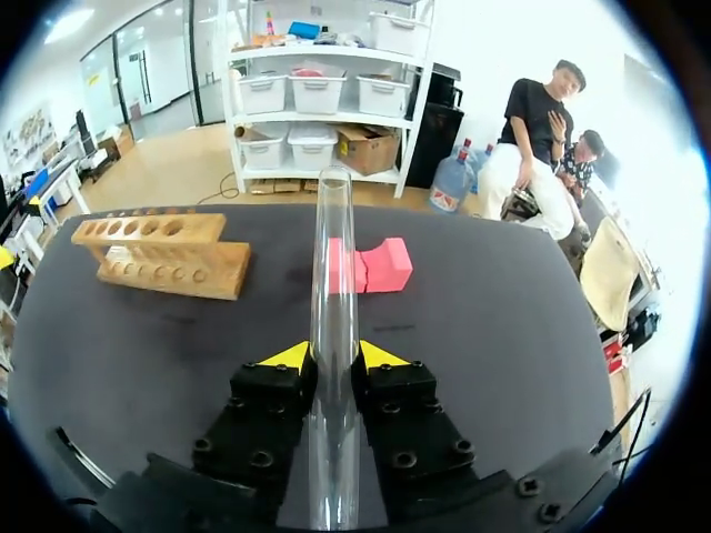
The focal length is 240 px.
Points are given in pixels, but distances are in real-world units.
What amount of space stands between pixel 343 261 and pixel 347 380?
58mm

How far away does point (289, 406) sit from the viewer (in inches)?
2.58

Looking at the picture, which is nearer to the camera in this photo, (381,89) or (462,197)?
(381,89)

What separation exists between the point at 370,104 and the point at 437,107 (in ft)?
1.575

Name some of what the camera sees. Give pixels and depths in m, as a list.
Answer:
- pink block (378,268): 0.229 m
- test tube (331,255): 0.120 m

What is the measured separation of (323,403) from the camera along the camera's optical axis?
0.089 m

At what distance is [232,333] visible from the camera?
0.648 ft

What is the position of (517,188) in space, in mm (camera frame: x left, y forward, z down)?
(-876, 885, -347)

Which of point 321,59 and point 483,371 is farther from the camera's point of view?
point 321,59

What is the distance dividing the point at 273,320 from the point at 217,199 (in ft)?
5.329

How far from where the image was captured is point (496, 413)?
158 millimetres

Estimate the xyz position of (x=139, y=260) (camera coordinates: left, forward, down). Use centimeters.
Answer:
(25.0, 21.3, 0.3)

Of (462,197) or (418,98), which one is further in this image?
(462,197)

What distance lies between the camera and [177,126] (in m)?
2.577

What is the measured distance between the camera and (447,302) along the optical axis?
240 millimetres

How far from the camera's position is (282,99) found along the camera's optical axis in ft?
3.545

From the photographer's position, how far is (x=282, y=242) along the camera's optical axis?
275mm

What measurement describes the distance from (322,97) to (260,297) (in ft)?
3.988
